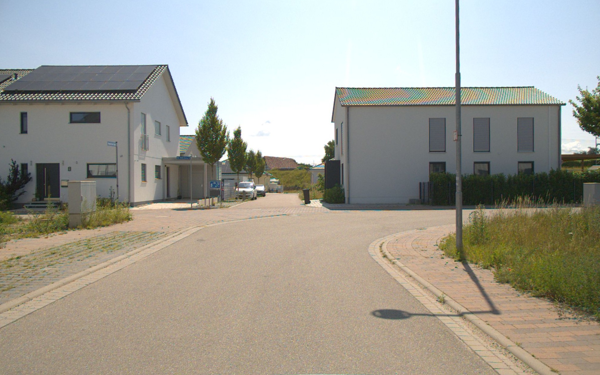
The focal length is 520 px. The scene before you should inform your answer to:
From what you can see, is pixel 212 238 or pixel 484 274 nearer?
pixel 484 274

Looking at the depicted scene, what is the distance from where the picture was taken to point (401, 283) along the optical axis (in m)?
8.29

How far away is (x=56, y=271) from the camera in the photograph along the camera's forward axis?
8.69 metres

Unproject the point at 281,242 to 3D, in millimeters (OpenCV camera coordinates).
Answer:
(-490, 1392, 13642)

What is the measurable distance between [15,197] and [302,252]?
25263 mm

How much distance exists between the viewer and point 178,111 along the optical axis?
4077 cm

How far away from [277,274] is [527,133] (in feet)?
94.7

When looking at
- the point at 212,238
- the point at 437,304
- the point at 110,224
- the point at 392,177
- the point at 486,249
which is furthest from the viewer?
the point at 392,177

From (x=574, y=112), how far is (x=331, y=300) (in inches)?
777

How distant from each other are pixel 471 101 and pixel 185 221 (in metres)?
21.8

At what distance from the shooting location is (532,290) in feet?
23.9

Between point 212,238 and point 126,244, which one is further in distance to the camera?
point 212,238

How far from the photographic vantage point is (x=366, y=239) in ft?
48.7

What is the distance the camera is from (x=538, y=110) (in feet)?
108

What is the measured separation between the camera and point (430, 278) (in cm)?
867

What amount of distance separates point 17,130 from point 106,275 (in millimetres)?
26438

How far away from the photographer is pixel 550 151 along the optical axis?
33.0m

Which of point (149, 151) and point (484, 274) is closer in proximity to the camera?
point (484, 274)

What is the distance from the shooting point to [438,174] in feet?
101

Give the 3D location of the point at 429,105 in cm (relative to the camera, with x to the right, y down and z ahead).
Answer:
(831, -500, 3299)

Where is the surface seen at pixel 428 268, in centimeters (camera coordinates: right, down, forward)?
(237, 144, 953)

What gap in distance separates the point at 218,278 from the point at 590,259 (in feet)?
17.7

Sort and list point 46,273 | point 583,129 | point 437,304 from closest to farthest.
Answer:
point 437,304 < point 46,273 < point 583,129
